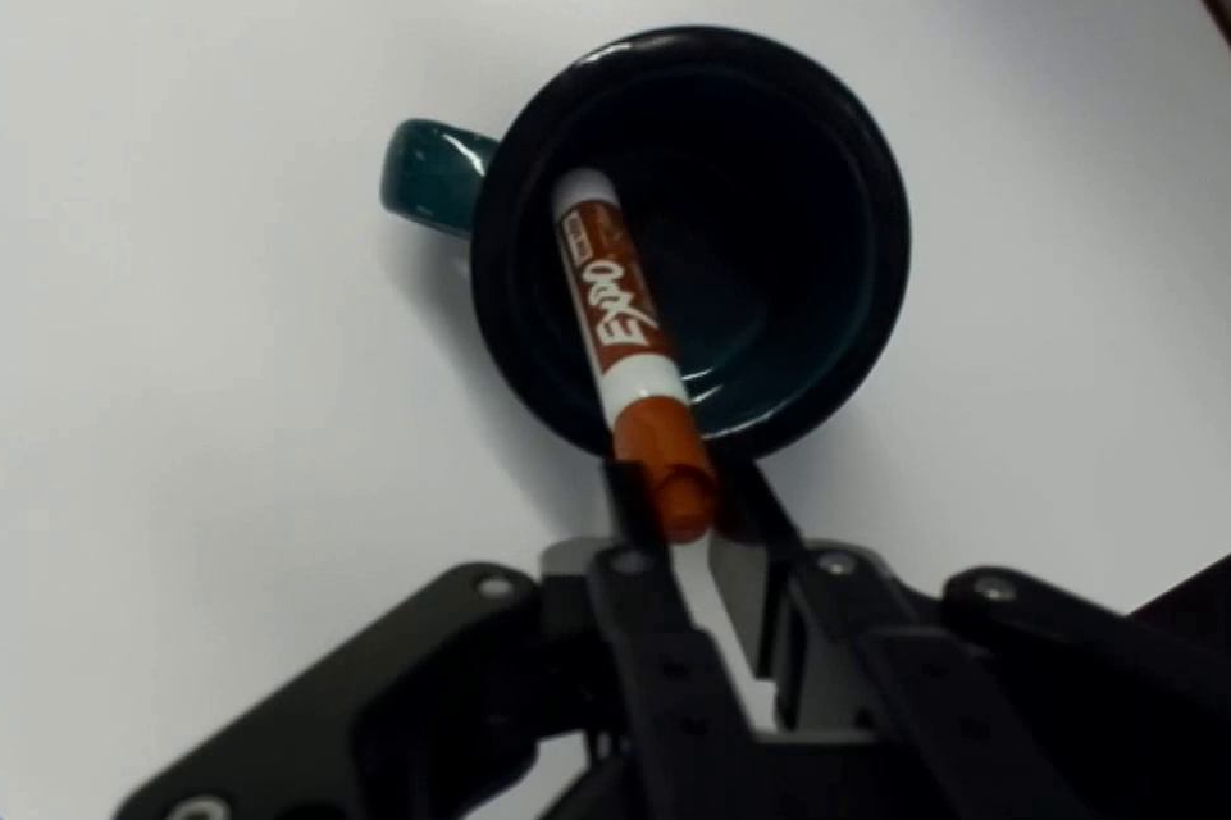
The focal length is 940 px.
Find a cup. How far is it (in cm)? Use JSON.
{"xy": [735, 144], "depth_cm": 25.4}
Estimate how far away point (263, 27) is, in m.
0.30
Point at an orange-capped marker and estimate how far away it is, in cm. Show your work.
Location: (628, 345)
Edge pixels: (592, 369), (669, 343)
Size in the image = sqrt((669 - 592)^2 + (369 - 343)^2) = 81 px
Physical size: about 1.7 cm
Distance from the camera = focal length * physical size / size in the image = 940 * 1.7 / 81 = 19.7 cm
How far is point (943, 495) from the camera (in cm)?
31.3
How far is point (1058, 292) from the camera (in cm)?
30.3
